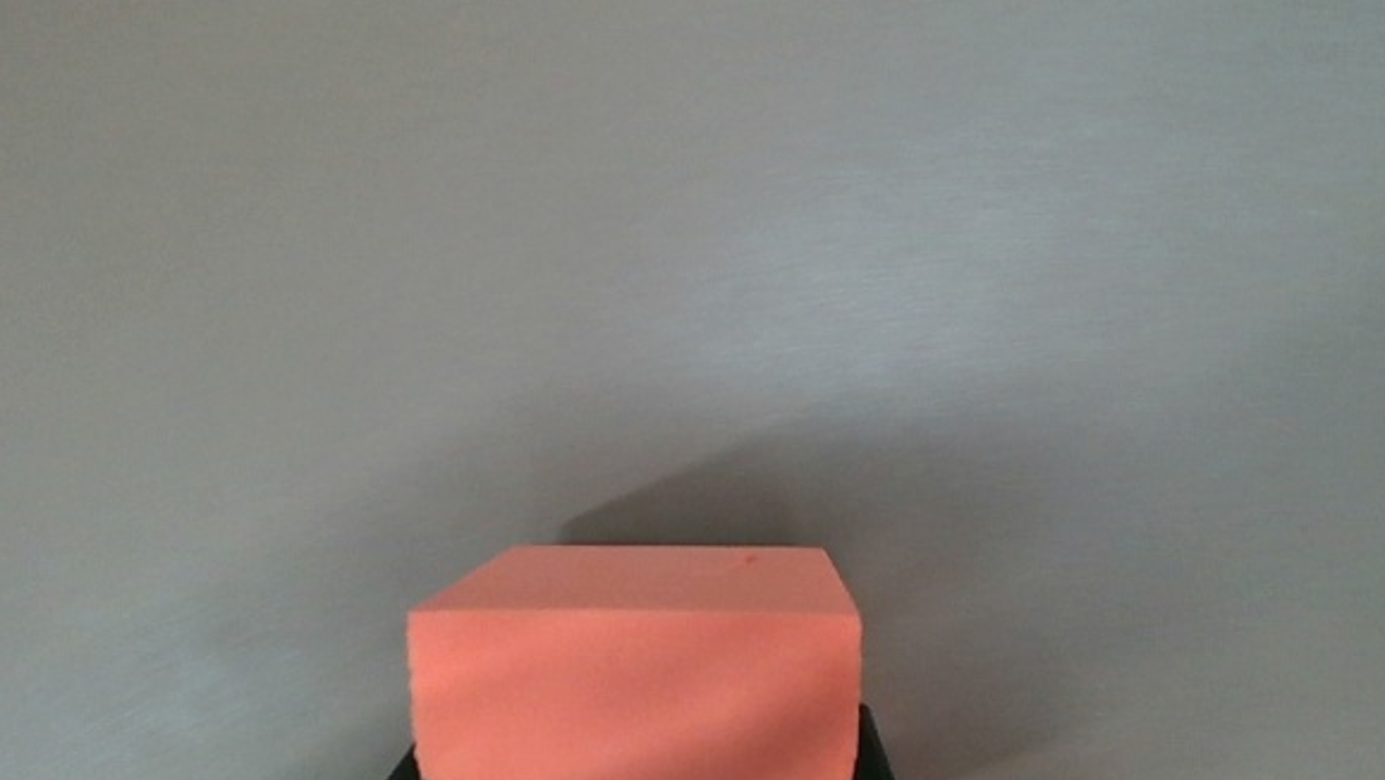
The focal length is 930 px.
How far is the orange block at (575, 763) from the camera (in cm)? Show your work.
True size ≈ 6.1 cm
Edge pixels: (419, 763), (852, 763)
Size in pixels = 852 − 419 = 433 px
Distance = focal length × true size / size in pixels = 930 × 6.1 / 433 = 13.1 cm
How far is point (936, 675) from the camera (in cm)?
18.8
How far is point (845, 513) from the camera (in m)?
0.189
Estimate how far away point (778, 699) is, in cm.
12.4
